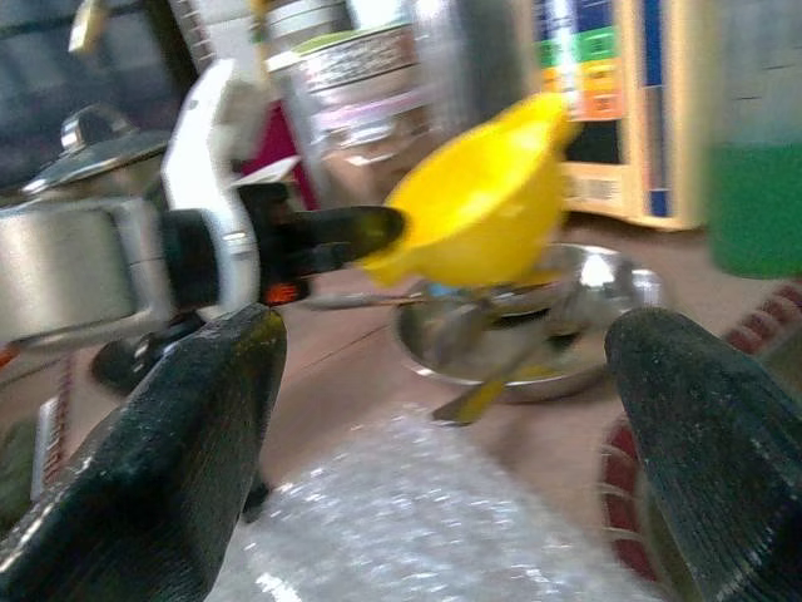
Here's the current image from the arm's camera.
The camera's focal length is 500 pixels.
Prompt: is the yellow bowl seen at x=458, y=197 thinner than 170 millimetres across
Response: yes

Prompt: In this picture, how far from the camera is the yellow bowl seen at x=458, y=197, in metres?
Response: 0.302

